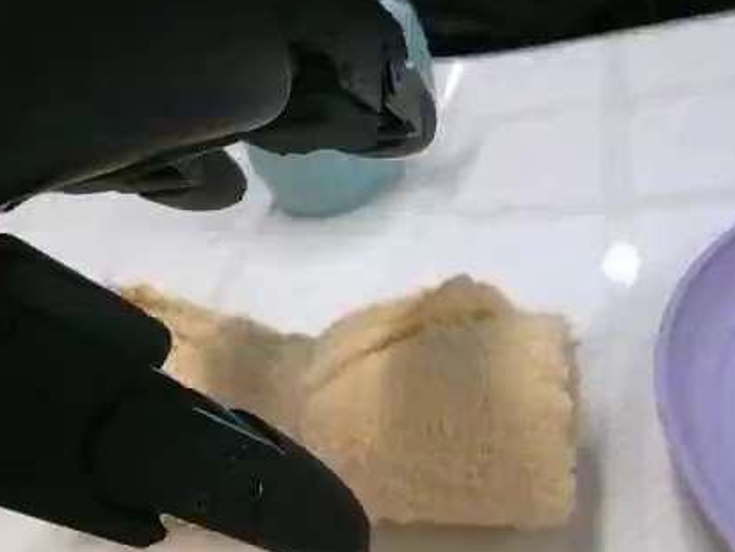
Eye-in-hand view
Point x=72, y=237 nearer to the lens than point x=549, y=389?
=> nope
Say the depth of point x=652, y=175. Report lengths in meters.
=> 0.321
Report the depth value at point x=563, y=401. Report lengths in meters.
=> 0.172
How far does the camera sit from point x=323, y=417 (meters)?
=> 0.190
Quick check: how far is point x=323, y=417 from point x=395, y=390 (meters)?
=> 0.022
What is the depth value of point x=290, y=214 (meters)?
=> 0.390
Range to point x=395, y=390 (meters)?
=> 0.185
